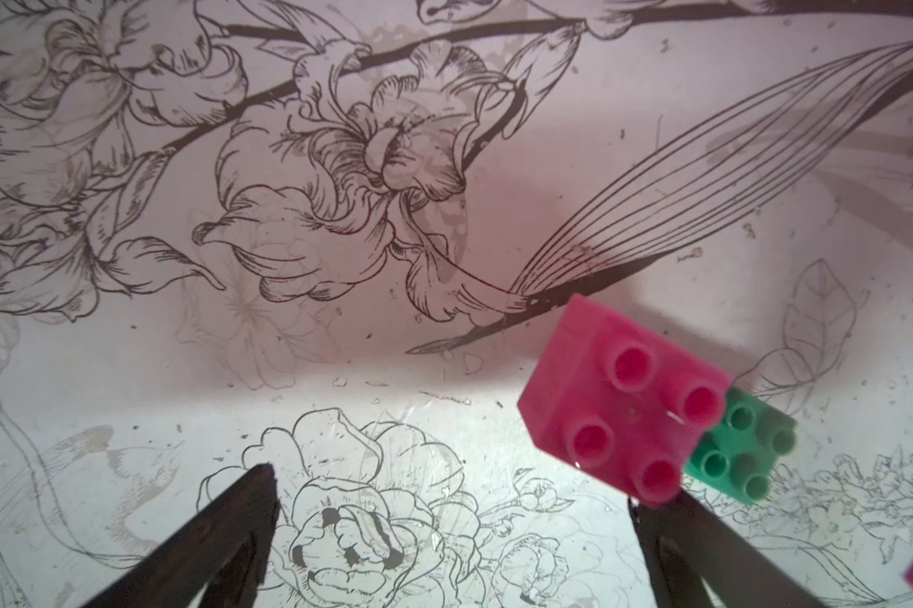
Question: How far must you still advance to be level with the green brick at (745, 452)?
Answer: Approx. 17 millimetres

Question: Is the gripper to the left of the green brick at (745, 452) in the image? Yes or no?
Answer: Yes

